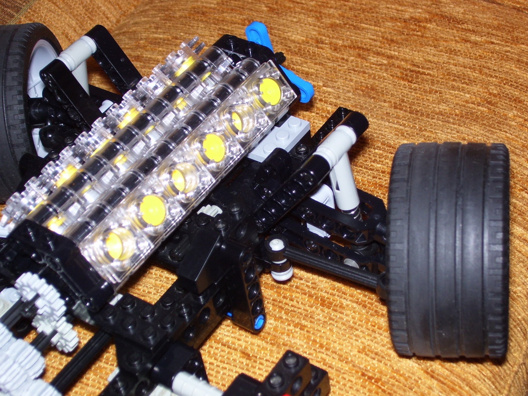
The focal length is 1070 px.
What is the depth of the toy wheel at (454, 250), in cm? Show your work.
Edges: (447, 141), (447, 357)
True size: about 6.9 cm
Apparent size = 357 - 141 = 216 px
Distance = focal length * true size / apparent size = 1070 * 6.9 / 216 = 34.2 cm
